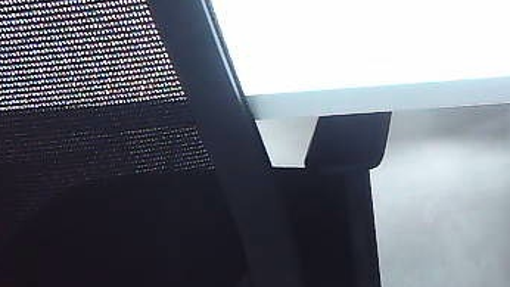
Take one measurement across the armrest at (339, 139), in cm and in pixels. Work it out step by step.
Real size ~ 7.8 cm
Endpoints: (312, 139), (385, 141)
Size in pixels = sqrt((385 - 312)**2 + (141 - 139)**2) = 73 px
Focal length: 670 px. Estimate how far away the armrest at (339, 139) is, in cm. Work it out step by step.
Depth = focal length * real size / size in pixels = 670 * 7.8 / 73 = 71.6 cm
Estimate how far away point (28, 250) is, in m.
0.599
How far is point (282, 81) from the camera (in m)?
0.559
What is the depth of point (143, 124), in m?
0.520
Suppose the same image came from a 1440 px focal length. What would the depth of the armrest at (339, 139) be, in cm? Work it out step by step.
Depth = focal length * real size / size in pixels = 1440 * 7.8 / 73 = 153.9 cm
